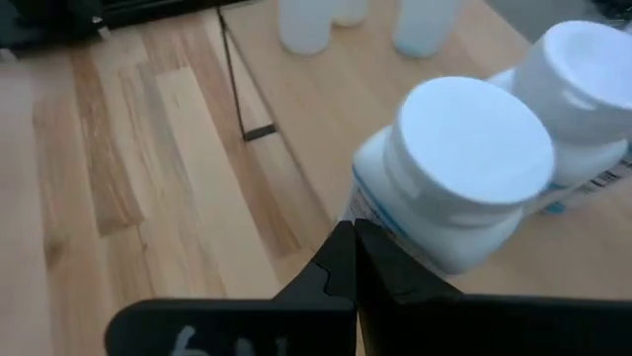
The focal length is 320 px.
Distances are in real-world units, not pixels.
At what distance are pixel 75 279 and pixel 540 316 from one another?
0.34m

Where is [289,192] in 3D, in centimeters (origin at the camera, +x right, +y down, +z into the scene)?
(-3.2, 1.1, 32.6)

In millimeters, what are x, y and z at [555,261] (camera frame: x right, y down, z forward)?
(111, 38, 151)

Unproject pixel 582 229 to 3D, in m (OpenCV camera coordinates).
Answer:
(0.131, 0.024, 0.160)

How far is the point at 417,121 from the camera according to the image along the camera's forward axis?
87 millimetres

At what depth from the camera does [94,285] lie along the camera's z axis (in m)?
0.27

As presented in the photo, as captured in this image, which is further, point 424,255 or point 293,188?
point 293,188

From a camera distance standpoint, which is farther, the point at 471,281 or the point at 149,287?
the point at 149,287

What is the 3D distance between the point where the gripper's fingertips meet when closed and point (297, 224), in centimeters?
20.4

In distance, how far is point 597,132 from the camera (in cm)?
9.3

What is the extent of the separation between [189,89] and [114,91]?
0.09 m

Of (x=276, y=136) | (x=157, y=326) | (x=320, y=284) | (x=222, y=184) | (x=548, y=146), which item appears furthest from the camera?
(x=276, y=136)

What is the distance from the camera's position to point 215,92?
38.5 centimetres

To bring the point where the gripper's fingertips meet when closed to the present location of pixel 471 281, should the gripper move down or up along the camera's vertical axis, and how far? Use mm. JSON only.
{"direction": "down", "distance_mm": 27}

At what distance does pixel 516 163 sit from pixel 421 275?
40mm

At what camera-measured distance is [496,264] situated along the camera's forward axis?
149 mm

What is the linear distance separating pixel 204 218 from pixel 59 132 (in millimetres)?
195

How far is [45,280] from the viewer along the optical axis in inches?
10.56

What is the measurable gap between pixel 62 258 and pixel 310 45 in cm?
27.8

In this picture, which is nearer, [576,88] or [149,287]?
[576,88]

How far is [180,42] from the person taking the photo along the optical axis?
0.42 meters

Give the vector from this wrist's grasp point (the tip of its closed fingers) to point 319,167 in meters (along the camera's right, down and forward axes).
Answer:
(-0.012, -0.026, 0.060)

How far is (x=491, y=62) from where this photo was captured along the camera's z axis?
0.709 ft

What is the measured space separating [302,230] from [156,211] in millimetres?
141

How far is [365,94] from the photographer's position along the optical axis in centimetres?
19.6

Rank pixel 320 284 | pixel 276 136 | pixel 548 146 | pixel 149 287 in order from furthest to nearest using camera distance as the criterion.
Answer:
1. pixel 276 136
2. pixel 149 287
3. pixel 548 146
4. pixel 320 284

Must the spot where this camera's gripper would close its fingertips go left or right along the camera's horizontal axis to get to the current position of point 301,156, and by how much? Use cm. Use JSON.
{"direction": "left", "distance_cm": 2.1}
